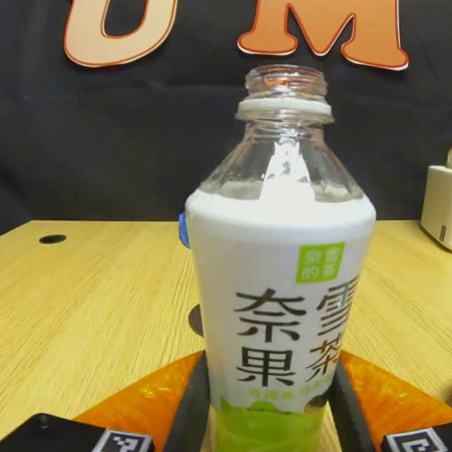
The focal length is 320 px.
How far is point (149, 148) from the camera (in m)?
0.643
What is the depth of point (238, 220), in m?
0.081
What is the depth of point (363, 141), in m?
0.670
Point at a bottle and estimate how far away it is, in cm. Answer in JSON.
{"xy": [278, 206], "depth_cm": 8.1}
